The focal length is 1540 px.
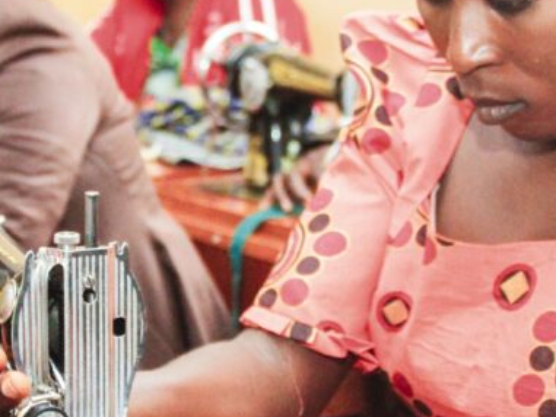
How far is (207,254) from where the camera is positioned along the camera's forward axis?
3.46 m

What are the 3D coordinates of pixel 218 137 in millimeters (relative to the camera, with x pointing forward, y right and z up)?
(4105, -160, 189)

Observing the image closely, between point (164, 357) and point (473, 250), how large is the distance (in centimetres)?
110

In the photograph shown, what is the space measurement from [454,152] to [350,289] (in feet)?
0.62

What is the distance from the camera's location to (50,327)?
3.97 feet

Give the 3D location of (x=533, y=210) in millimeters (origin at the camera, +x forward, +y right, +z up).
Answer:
(1598, 263, -2)

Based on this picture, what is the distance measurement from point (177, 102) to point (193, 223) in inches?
45.3

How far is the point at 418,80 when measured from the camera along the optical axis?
177 centimetres

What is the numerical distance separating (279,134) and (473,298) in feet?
6.34

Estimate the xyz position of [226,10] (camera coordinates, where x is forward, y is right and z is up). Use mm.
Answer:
(5020, -167, 647)

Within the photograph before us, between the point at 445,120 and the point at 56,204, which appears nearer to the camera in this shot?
the point at 445,120

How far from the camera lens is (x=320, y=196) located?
1.77m

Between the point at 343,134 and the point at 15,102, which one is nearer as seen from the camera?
the point at 343,134

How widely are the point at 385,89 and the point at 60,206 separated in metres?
0.81

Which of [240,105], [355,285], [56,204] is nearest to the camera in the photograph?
[355,285]

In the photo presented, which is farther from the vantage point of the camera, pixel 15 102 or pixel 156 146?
pixel 156 146

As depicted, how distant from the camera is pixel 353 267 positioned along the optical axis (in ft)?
5.60

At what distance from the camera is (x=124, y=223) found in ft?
8.70

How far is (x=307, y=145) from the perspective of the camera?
3513 millimetres

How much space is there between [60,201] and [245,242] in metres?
0.85

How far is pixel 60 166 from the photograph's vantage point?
243cm

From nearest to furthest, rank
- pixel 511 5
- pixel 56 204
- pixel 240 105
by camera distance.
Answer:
pixel 511 5 → pixel 56 204 → pixel 240 105

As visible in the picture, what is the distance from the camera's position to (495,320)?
1.57 metres
